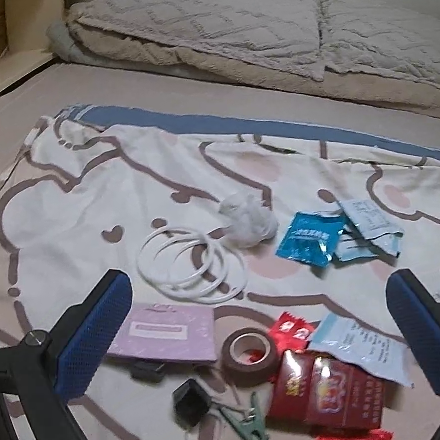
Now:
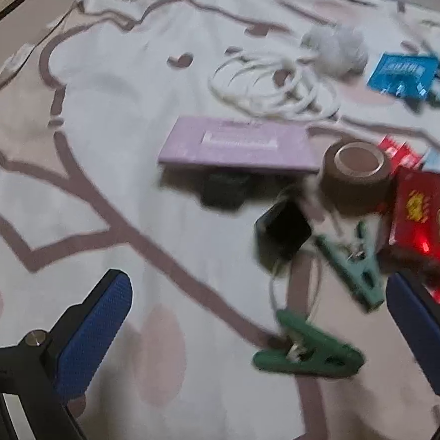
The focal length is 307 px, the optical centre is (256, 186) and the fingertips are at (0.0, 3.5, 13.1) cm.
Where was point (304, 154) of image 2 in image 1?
[206, 346]
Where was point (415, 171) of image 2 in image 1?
[300, 352]
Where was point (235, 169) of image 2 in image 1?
[153, 359]
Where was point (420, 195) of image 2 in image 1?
[299, 375]
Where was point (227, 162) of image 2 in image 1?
[146, 355]
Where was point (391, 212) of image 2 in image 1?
[276, 387]
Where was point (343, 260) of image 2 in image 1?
[237, 424]
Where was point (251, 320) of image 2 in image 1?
out of view
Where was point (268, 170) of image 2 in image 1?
[178, 360]
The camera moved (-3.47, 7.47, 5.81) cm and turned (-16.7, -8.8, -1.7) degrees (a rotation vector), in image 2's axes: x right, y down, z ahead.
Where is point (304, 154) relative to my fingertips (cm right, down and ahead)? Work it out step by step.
Match in image 1: (206, 346)
Lens distortion: too large to triangulate
Depth by eye ~ 18.5 cm
Right of the camera = (x - centre x) * depth / focal length = (304 - 256) * 18.5 / 307 = 2.9 cm
Down from the camera = (y - centre y) * depth / focal length = (154 - 186) * 18.5 / 307 = -1.9 cm
From the fingertips = (right, down, depth) - fingertips = (2.9, -1.9, 18.5) - (0.0, 3.5, 13.1) = (2.9, -5.4, 5.4) cm
Would closing now pinch that exact spot? no
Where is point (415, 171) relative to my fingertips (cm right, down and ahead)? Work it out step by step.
Match in image 1: (300, 352)
Lens distortion: too large to triangulate
Depth by eye ~ 16.9 cm
Right of the camera ~ 9.7 cm
Down from the camera ~ -0.9 cm
From the fingertips = (right, down, depth) - fingertips = (9.7, -0.9, 16.9) - (0.0, 3.5, 13.1) = (9.7, -4.4, 3.8) cm
Would closing now pinch that exact spot? no
